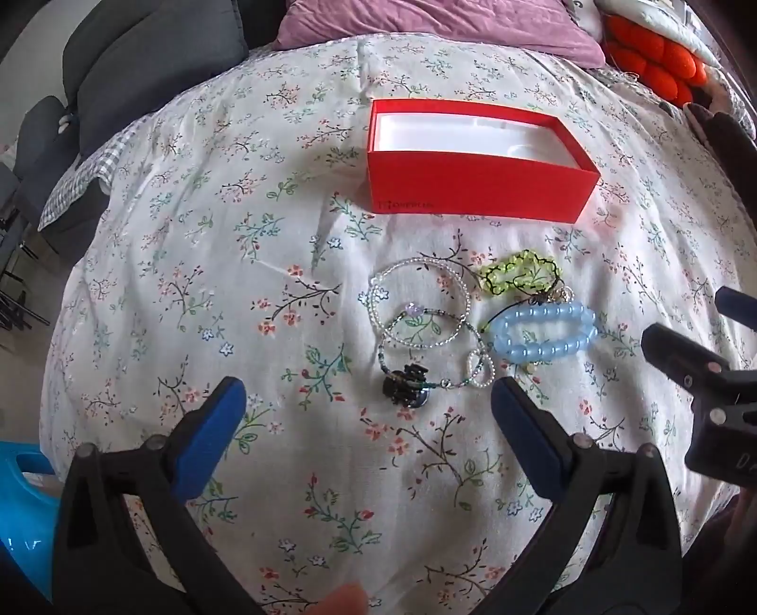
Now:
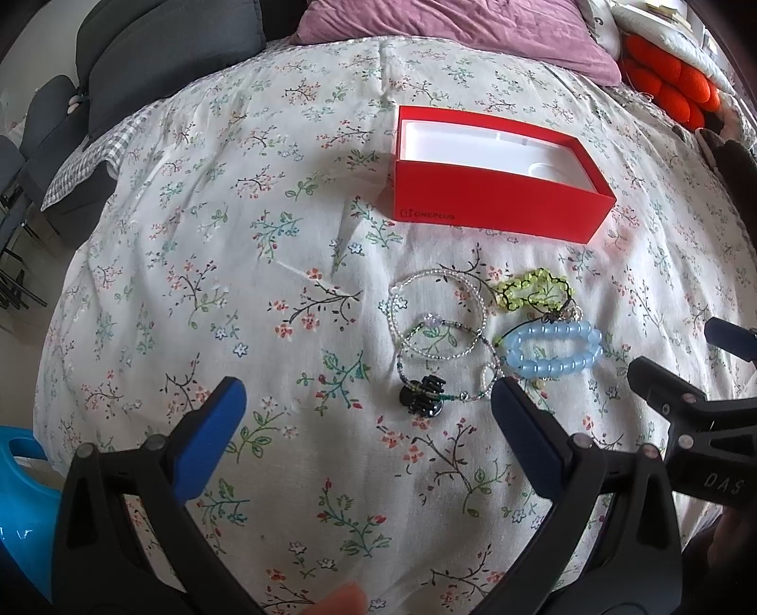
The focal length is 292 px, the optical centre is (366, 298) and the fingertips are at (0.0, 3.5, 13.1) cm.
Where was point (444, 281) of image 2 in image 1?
[426, 269]
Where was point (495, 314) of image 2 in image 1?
[480, 299]
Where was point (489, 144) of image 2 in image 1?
[467, 130]
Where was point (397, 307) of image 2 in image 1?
[377, 298]
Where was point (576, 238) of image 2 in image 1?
[562, 218]
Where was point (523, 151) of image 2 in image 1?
[503, 134]
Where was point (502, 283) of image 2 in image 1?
[485, 267]
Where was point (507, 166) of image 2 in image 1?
[485, 149]
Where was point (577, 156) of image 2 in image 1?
[559, 136]
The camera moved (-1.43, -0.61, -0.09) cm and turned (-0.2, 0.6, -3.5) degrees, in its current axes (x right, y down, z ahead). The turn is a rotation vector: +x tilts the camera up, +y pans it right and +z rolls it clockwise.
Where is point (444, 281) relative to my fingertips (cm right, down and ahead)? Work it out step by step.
Same point in image 1: (426, 269)
Lens distortion: too large to triangulate
Depth by eye ~ 19.1 cm
Right of the camera ~ 5.3 cm
Down from the camera ~ -1.1 cm
Offset = (right, down, depth) - fingertips = (5.3, -1.1, 19.1) - (0.0, 3.5, 13.1) = (5.3, -4.6, 6.0) cm
If I closed now, would that point be between the fingertips? no
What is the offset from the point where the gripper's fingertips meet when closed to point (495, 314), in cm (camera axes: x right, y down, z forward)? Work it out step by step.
Same point in image 1: (480, 299)
Lens distortion: too large to triangulate
Depth by eye ~ 17.6 cm
Right of the camera ~ 8.4 cm
Down from the camera ~ 1.1 cm
Offset = (right, down, depth) - fingertips = (8.4, 1.1, 17.6) - (0.0, 3.5, 13.1) = (8.4, -2.4, 4.5) cm
If I closed now, would that point be between the fingertips? no
